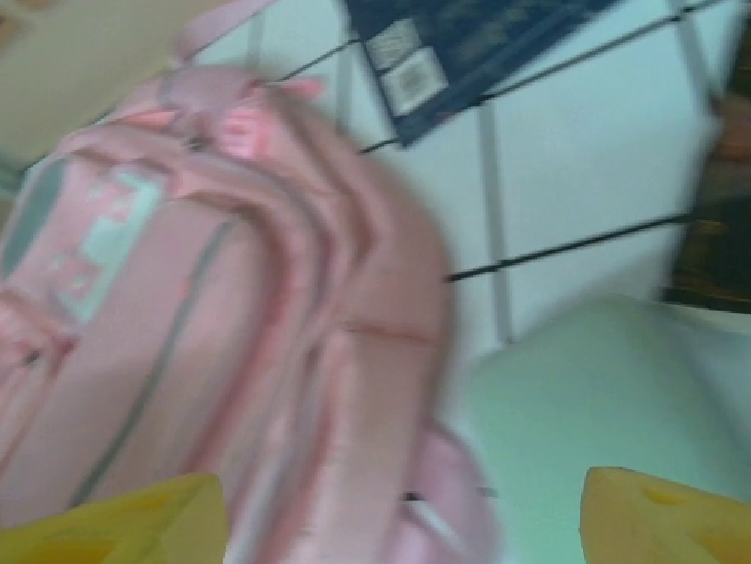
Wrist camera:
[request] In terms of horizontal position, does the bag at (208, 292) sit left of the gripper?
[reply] Yes
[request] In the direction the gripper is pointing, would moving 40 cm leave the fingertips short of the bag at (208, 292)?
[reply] No
